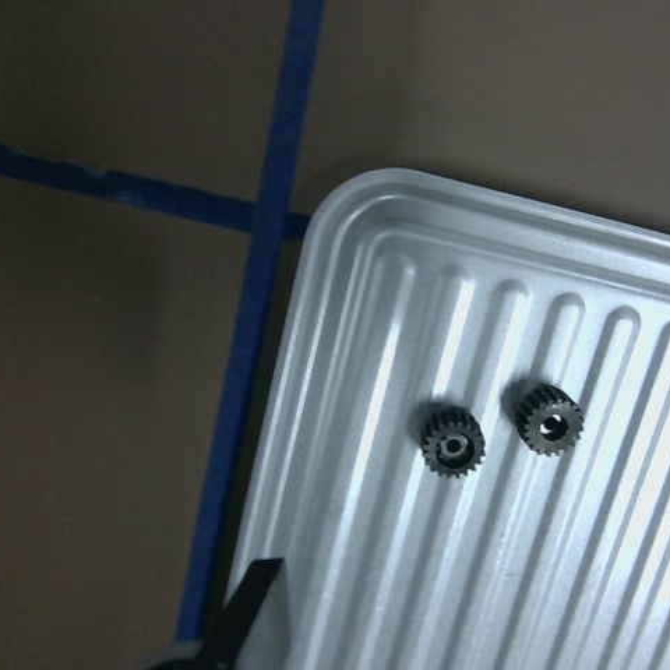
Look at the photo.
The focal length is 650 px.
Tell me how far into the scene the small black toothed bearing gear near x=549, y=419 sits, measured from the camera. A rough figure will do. 23cm
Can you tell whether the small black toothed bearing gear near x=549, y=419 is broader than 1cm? yes
